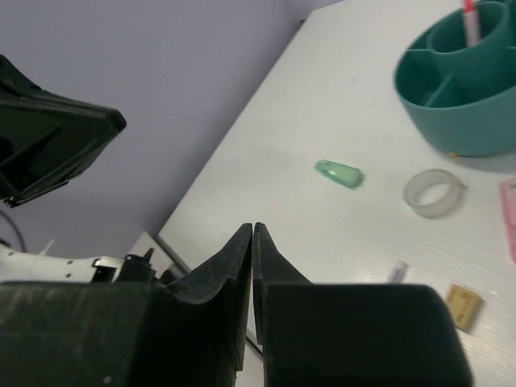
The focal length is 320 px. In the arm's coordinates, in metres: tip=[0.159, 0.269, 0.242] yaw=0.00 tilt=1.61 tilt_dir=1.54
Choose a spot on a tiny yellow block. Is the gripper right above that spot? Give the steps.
Tiny yellow block: pixel (463, 301)
Going straight down, the gripper lands at: (426, 347)
Gap right in the image ≈ 0.043 m
Gap up in the image ≈ 0.026 m
Image right, in the arm's axes = (cos(yaw), sin(yaw)) = (cos(0.00), sin(0.00)) = (1.000, 0.000)
Image up, in the arm's axes = (-sin(yaw), cos(yaw)) = (0.000, 1.000)
Move = gap right × image right + gap up × image up = 0.043 × (1.000, 0.000) + 0.026 × (0.000, 1.000) = (0.043, 0.026) m
Target = tip + move = (0.159, 0.269) + (0.043, 0.026) = (0.202, 0.295) m
Length of the move = √(0.043² + 0.026²) = 0.050 m
Lined up (within 0.02 m)? 0.050 ≥ 0.02, so no
